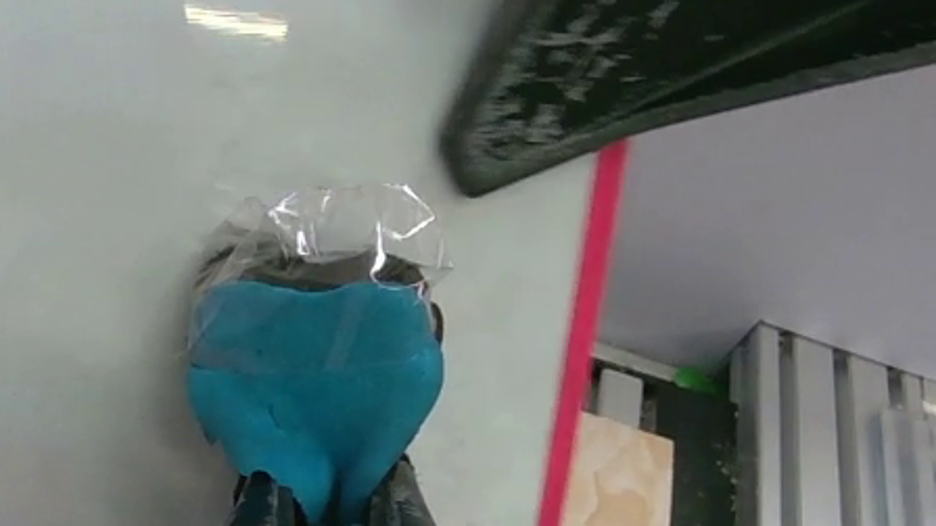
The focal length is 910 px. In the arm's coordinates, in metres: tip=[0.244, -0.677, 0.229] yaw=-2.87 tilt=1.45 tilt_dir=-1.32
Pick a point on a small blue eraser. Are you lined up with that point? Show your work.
Small blue eraser: at (318, 378)
Where the gripper would land, going straight down: (339, 484)
Offset right in the image ≈ -0.008 m
Offset up in the image ≈ -0.001 m
Image right, in the arm's axes = (cos(yaw), sin(yaw)) = (cos(-2.87), sin(-2.87)) = (-0.963, -0.268)
Image up, in the arm's axes = (-sin(yaw), cos(yaw)) = (0.268, -0.963)
Move = offset right × image right + offset up × image up = -0.008 × (-0.963, -0.268) + (-0.001) × (0.268, -0.963) = (0.007, 0.003) m
Target = tip + move = (0.244, -0.677) + (0.007, 0.003) = (0.251, -0.674) m
Length of the move = √(0.007² + 0.003²) = 0.008 m
Lined up (within 0.02 m)? 0.008 < 0.02, so yes
